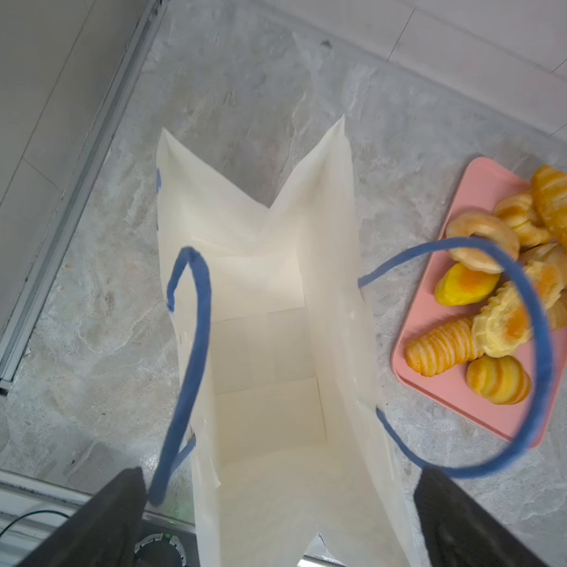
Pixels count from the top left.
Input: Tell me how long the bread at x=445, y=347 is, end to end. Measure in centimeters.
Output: About 10.2cm, I think.
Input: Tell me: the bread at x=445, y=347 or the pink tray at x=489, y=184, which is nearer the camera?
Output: The bread is closer.
